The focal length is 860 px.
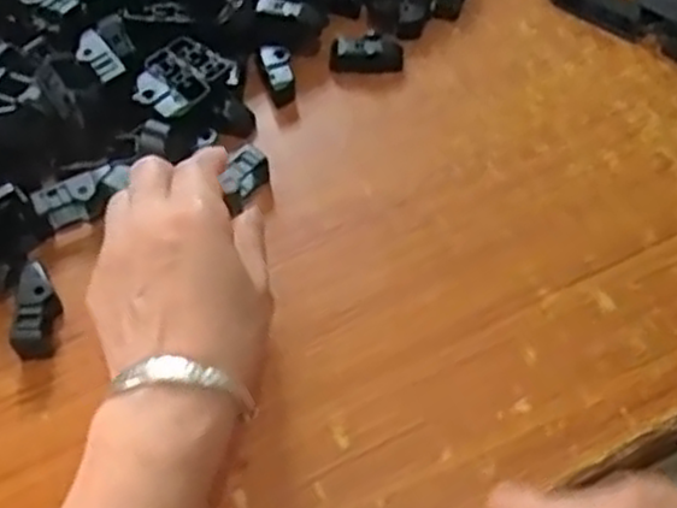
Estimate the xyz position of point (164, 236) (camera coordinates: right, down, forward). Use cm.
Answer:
(-7.6, -0.8, 37.3)

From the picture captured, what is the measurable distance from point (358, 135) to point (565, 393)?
198mm

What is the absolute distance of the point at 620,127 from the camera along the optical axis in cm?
52.8

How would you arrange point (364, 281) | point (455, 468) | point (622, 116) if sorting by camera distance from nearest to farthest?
point (455, 468), point (364, 281), point (622, 116)

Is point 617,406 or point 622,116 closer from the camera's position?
point 617,406

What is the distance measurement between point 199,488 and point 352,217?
0.211 m

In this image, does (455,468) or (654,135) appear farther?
(654,135)

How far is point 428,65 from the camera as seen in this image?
55.8 cm

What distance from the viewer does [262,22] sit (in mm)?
541

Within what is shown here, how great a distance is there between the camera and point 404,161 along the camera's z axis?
52.1 cm

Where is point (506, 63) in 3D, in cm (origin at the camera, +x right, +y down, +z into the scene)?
(10.8, -12.3, 55.8)

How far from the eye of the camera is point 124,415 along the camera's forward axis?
1.136 feet

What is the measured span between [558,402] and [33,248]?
11.71 inches

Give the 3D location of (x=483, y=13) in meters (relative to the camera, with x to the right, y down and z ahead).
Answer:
(0.097, -0.161, 0.577)

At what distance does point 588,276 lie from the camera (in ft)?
1.555

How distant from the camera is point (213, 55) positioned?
0.521 m

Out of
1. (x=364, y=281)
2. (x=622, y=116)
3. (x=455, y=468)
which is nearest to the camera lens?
(x=455, y=468)

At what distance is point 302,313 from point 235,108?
14.2 cm

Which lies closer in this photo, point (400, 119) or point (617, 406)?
point (617, 406)

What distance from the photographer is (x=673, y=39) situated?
1.797 feet

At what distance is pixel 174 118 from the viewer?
1.642 ft

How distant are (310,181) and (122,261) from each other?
16.3 centimetres

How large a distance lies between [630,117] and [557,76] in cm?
5.3
